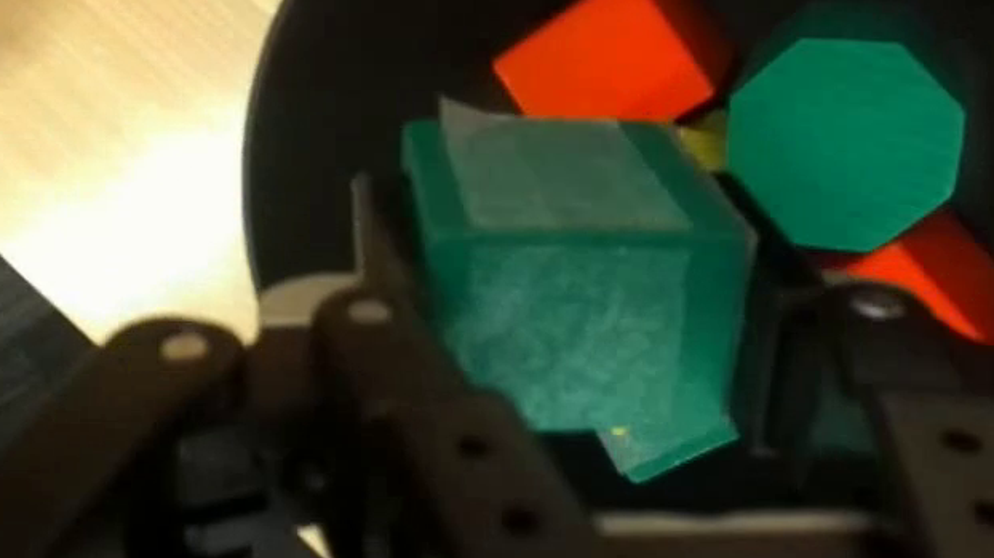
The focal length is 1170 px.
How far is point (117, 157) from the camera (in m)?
0.321
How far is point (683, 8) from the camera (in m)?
0.223
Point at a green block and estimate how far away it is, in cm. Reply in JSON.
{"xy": [847, 111], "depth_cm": 19.8}
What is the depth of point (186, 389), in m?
0.110
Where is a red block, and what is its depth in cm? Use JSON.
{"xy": [627, 58], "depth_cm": 21.5}
